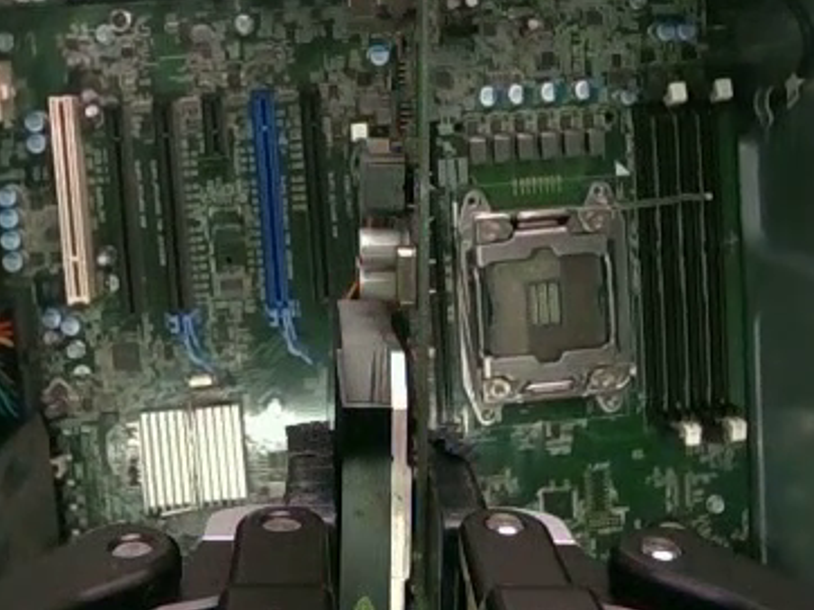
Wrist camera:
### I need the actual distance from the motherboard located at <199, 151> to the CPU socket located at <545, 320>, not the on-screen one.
17 cm

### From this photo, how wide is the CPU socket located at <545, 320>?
7 cm

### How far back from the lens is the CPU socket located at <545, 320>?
39 cm

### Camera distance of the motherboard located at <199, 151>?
38 cm

